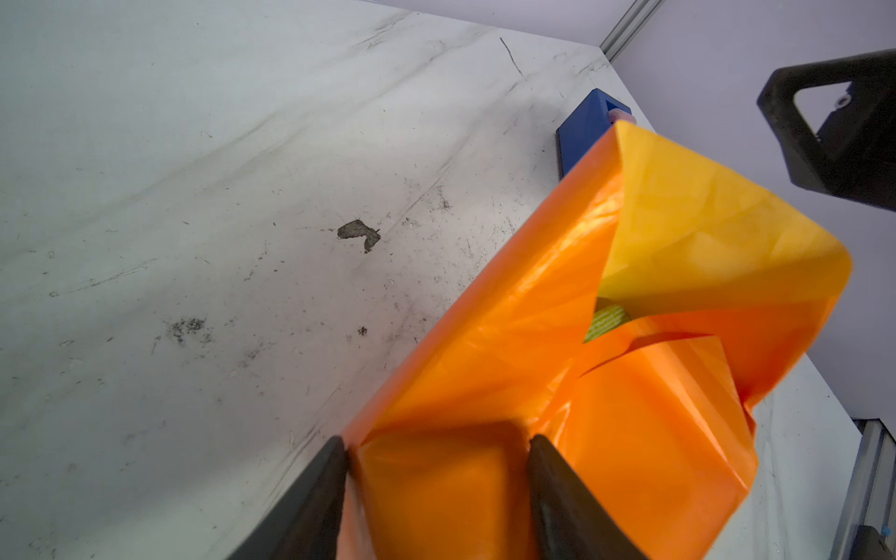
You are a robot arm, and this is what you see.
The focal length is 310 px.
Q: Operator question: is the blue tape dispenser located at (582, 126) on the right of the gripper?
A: Yes
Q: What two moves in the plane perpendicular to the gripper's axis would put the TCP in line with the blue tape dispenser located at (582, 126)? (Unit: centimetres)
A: Right 17.1 cm, up 7.0 cm
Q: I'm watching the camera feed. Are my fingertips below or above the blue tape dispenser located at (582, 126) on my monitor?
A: Below
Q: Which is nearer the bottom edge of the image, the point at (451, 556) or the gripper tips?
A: The point at (451, 556)
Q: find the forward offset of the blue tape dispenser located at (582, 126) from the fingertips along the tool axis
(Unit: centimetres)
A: 34.8 cm
